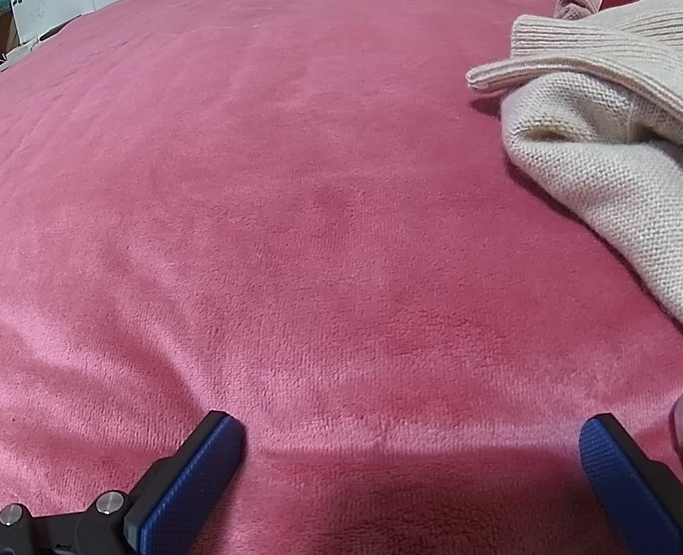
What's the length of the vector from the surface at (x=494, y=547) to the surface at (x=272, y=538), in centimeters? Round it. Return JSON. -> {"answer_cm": 6}
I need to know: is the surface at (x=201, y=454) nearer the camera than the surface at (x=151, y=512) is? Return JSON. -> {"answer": false}
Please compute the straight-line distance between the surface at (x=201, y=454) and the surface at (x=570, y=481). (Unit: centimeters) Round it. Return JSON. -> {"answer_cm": 9}
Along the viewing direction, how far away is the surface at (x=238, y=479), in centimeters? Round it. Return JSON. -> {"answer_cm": 10}
